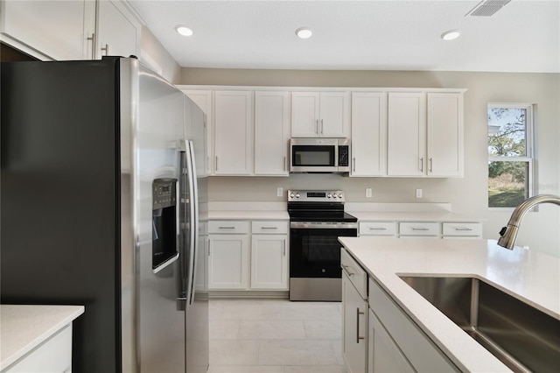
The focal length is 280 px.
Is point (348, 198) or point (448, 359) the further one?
point (348, 198)

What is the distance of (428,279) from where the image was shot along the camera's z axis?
1245 millimetres

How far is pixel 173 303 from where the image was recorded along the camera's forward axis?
4.26 feet

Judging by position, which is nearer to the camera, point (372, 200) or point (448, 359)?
point (448, 359)

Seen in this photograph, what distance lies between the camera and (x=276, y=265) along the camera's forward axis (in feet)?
10.2

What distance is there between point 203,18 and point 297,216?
219 cm

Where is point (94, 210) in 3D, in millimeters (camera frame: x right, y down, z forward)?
(-680, 88, 1013)

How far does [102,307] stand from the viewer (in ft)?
3.30

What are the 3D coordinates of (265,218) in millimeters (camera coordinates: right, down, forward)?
(-162, 358, 3105)

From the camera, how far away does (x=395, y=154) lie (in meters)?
3.41

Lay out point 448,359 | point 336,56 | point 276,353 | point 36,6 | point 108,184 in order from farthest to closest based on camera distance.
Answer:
point 336,56, point 276,353, point 36,6, point 108,184, point 448,359

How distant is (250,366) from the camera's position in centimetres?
202

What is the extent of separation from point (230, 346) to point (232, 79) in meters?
3.09

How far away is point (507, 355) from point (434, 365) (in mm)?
575

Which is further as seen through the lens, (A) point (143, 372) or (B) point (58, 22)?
(B) point (58, 22)

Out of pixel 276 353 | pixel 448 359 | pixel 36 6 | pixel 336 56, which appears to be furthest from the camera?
pixel 336 56

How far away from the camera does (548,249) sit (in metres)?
3.71

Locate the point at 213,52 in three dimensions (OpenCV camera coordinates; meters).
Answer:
(-0.78, -1.56, 3.21)

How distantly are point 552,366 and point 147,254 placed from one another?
1.48 metres

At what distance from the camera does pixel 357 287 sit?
1.52 meters

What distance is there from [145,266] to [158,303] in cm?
21

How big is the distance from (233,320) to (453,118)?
342cm

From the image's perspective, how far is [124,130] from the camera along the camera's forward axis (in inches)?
39.4
